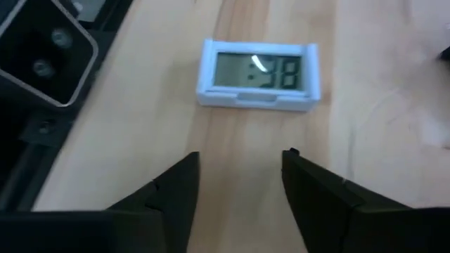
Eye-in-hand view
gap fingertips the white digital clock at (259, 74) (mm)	50
